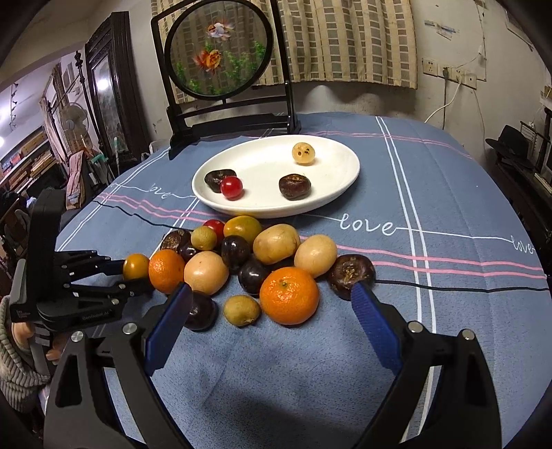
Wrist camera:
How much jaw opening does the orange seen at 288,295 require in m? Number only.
0.044
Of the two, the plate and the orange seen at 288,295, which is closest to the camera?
orange
